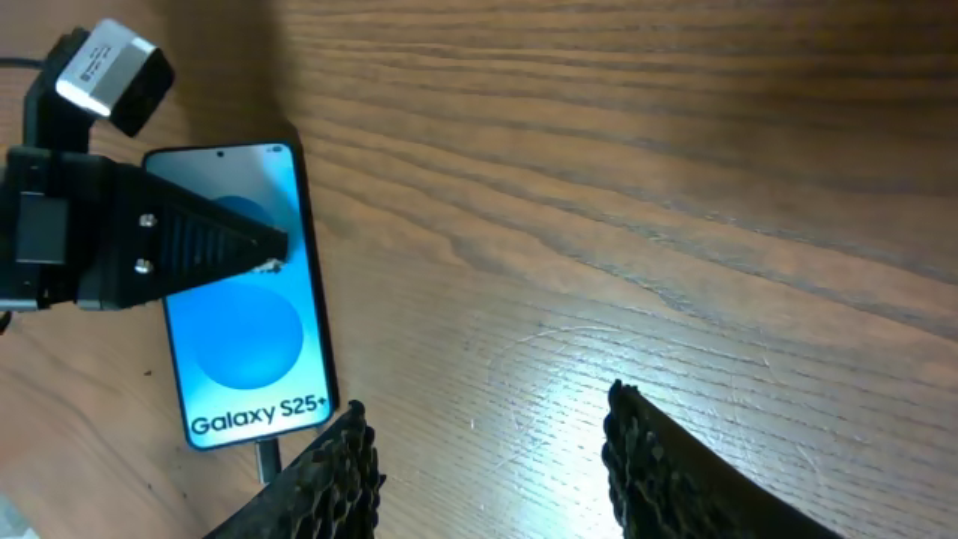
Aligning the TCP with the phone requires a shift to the left.
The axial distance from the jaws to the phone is 15.1 centimeters.
